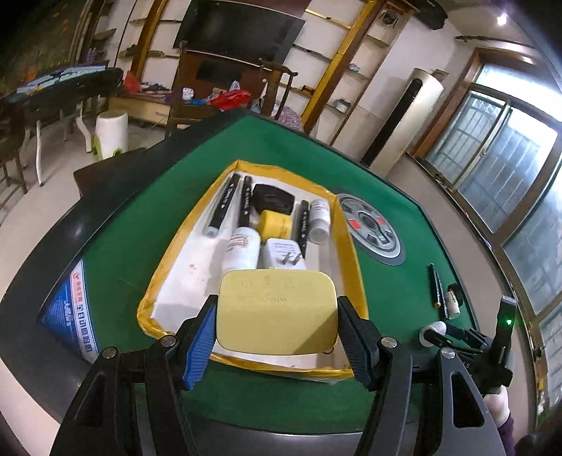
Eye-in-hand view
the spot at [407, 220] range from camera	0.591 meters
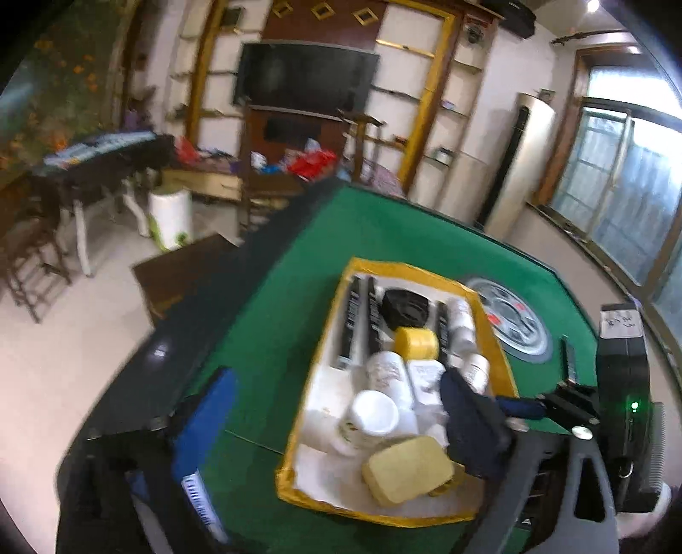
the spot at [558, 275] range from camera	0.672 meters
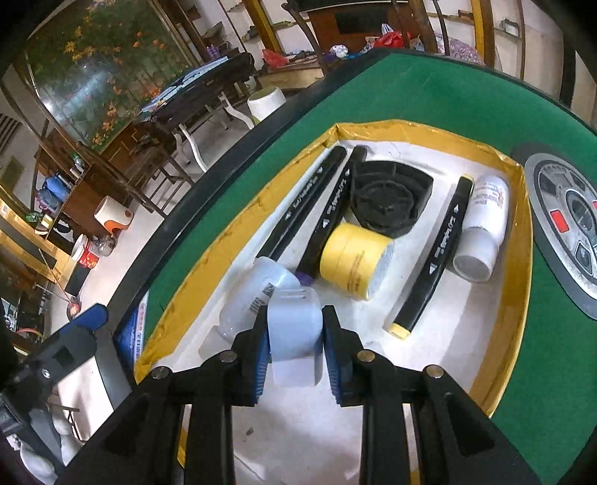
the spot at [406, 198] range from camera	0.146 meters
